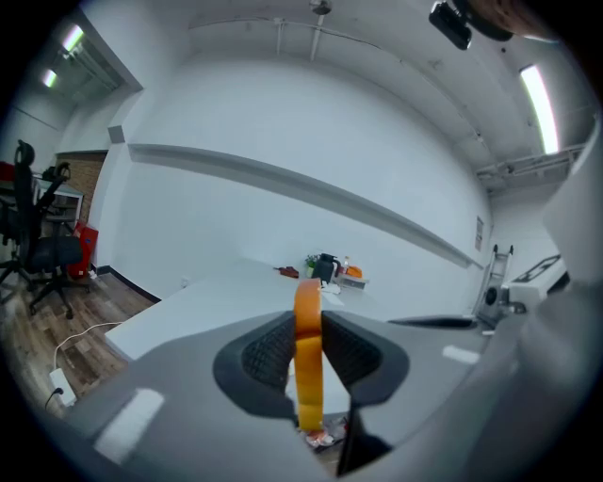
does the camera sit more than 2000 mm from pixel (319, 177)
no
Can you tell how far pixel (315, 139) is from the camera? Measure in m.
approximately 0.934 m
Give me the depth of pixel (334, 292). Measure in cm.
approximately 78.3 cm
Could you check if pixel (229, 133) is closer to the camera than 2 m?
yes
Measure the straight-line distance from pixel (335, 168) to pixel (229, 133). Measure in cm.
approximately 83.7 cm
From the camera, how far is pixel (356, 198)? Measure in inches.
approximately 41.2 in
